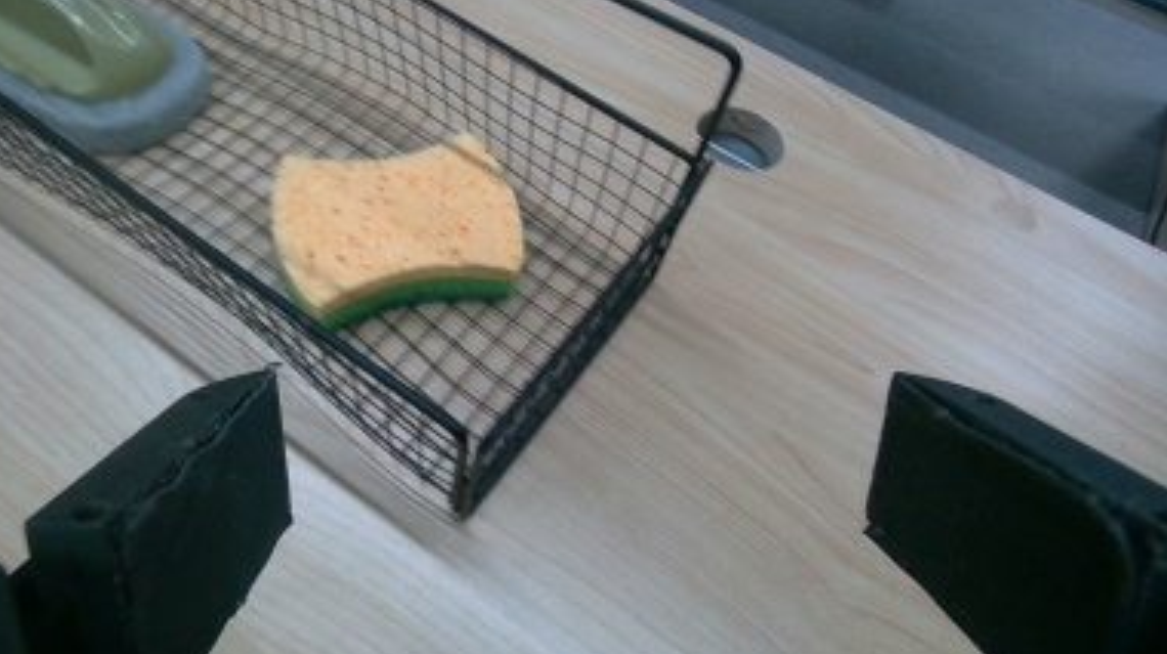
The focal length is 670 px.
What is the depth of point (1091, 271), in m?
0.347
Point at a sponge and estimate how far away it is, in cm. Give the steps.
Location: (397, 228)
Edges: (276, 247), (517, 217)
Size in the image = √((517 − 276)² + (247 − 217)²) = 243 px
True size ≈ 9.7 cm
Depth = focal length × true size ÷ size in the image = 670 × 9.7 ÷ 243 = 26.7 cm
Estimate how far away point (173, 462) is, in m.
0.067
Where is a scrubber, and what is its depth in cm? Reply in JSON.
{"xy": [87, 56], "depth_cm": 29.0}
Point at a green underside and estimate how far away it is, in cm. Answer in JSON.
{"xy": [449, 287], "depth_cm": 27.7}
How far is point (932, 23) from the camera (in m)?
1.498
